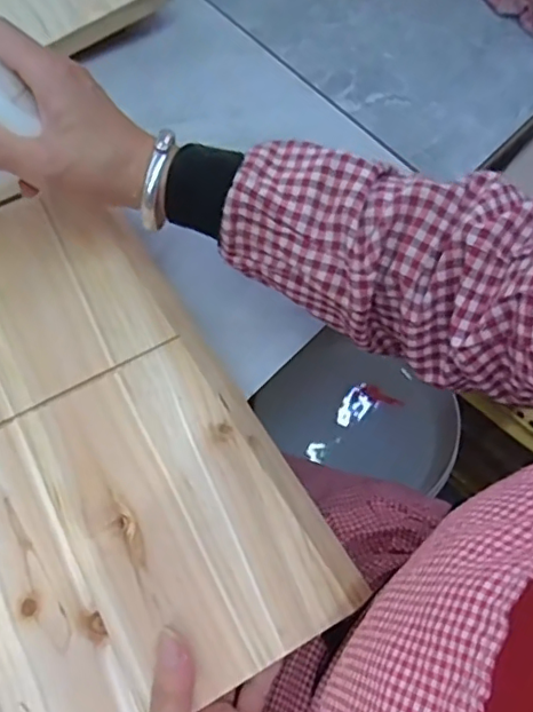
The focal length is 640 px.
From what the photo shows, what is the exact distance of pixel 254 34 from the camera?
55.8cm

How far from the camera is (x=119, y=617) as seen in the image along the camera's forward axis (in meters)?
0.358

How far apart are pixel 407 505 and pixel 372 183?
0.898 ft

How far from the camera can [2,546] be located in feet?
1.203

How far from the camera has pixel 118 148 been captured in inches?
14.28

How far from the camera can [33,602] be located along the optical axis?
1.175 ft

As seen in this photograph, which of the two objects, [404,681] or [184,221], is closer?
[404,681]

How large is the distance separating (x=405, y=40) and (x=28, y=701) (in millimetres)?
581

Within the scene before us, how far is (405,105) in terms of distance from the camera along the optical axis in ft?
1.807

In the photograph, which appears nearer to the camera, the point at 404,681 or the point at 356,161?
the point at 404,681

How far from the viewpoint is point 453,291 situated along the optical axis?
34.4cm

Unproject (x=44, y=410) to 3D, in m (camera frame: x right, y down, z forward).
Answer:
(-0.140, 0.034, 0.397)

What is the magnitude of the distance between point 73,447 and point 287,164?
0.213 m

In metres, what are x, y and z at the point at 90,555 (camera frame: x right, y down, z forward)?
(-0.103, 0.117, 0.368)

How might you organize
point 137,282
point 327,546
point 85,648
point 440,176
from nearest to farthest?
point 85,648
point 327,546
point 137,282
point 440,176

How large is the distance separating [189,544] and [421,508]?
0.725 feet

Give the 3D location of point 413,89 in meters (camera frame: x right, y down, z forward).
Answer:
(0.126, -0.228, 0.557)

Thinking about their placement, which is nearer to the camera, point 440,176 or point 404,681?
point 404,681

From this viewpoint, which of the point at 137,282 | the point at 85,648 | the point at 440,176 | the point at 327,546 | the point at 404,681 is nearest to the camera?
the point at 404,681

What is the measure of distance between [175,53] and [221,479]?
0.359 m

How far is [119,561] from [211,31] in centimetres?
44.3

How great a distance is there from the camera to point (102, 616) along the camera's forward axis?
358 millimetres

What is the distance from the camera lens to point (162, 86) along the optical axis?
530mm
